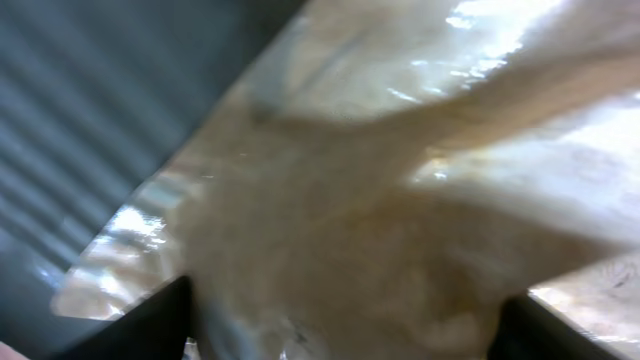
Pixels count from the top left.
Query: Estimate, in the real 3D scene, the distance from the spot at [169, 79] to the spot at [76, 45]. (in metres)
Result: 0.023 metres
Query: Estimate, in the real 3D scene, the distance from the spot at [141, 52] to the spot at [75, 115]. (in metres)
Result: 0.028 metres
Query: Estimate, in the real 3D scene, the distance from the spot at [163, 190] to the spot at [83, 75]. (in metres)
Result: 0.034 metres
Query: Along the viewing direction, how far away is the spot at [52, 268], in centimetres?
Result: 11.1 centimetres
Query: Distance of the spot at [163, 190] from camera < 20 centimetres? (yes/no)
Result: yes
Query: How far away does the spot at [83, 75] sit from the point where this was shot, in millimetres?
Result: 80 millimetres
